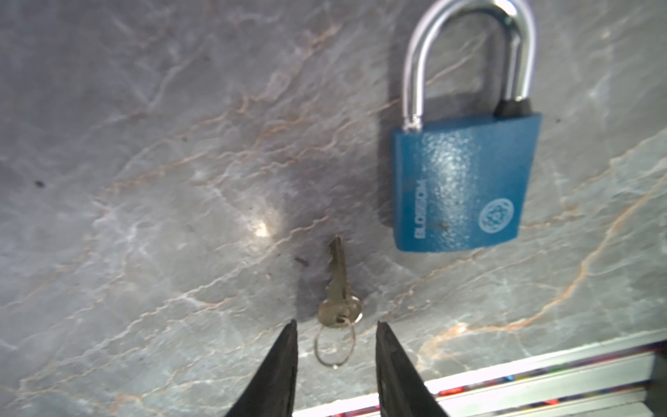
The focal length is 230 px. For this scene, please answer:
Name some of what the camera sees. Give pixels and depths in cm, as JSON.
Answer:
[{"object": "small silver key", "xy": [339, 285], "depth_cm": 9.3}, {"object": "shut blue padlock", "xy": [466, 188], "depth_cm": 6.3}, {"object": "grey marbled worktop", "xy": [144, 181], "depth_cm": 7.8}]

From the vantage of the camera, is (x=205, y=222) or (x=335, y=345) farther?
(x=335, y=345)

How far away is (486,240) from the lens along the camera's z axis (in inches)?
2.73

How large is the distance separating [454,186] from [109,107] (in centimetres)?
10.1

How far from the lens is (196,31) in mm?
61

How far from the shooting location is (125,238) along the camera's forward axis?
8.7 cm

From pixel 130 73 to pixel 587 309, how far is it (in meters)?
0.185

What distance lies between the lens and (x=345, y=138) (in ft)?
0.236

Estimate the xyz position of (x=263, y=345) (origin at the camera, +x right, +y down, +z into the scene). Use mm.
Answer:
(-35, 64, 110)

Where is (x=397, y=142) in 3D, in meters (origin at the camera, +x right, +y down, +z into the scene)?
(0.016, -0.014, 0.062)

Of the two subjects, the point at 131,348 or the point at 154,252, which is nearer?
the point at 154,252

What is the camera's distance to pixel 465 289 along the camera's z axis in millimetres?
96

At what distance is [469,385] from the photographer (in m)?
0.129

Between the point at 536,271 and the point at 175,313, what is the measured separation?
15.1 centimetres

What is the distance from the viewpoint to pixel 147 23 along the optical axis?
0.199ft

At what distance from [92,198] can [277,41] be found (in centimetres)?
8.1

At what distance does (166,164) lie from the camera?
76 mm

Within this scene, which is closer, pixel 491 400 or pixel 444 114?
pixel 444 114
